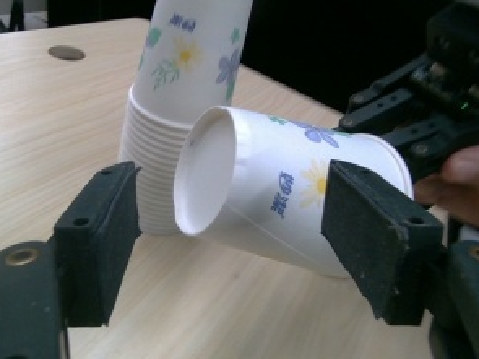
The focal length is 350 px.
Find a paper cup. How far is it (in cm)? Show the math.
Position in the image: (184, 82)
Opposite edges: (148, 35), (239, 59)
Size in pixels = √((239 - 148)² + (59 - 35)²) = 94 px
True size ≈ 5.6 cm
Distance = focal length × true size / size in pixels = 350 × 5.6 / 94 = 20.9 cm
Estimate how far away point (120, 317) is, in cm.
21.9
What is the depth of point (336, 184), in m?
0.095
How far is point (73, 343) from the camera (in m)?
0.200
